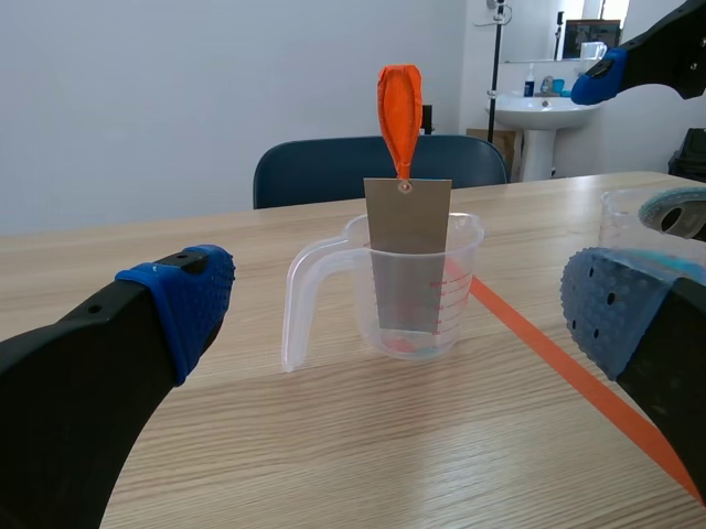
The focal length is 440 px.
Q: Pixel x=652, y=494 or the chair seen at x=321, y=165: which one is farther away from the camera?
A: chair seen at x=321, y=165
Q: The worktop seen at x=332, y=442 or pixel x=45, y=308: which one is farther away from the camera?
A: pixel x=45, y=308
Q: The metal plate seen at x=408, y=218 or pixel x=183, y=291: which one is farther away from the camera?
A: metal plate seen at x=408, y=218
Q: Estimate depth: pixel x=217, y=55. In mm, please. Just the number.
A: 1171
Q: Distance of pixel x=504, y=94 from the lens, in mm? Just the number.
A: 2432
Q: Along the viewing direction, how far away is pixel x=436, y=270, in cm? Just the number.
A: 25.7
